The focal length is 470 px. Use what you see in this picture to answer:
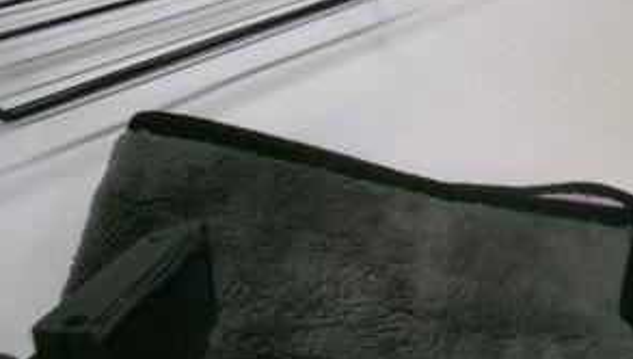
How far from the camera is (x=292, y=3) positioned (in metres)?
0.265

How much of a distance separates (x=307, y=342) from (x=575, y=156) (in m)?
0.160

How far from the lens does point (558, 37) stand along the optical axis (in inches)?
10.47

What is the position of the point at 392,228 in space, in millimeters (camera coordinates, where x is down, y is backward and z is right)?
(15, -144, 24)

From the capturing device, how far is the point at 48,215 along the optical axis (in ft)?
0.556

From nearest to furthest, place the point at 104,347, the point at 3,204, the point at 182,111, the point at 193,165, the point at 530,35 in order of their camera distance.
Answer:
the point at 104,347 < the point at 193,165 < the point at 3,204 < the point at 182,111 < the point at 530,35

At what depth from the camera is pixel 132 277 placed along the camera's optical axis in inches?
2.75

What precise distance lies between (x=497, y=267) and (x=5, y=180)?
171 millimetres

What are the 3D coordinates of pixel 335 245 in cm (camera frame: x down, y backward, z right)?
(1.9, -13.5, 0.6)

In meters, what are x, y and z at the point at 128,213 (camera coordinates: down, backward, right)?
(0.009, -0.125, -0.047)

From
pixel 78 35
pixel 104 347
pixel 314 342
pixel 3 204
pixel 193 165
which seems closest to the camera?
pixel 104 347

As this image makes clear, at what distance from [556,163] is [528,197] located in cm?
4.0

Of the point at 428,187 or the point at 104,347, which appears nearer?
the point at 104,347

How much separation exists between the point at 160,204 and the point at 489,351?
0.094 metres

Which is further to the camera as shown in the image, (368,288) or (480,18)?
(480,18)

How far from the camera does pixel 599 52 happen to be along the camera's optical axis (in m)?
0.260

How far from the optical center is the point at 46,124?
7.73 inches

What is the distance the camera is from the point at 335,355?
0.107 m

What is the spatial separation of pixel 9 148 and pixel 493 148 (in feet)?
0.631

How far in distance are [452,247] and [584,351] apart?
0.046m

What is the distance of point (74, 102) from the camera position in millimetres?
205

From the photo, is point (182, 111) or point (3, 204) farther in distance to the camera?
point (182, 111)

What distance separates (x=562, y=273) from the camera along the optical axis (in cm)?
13.6
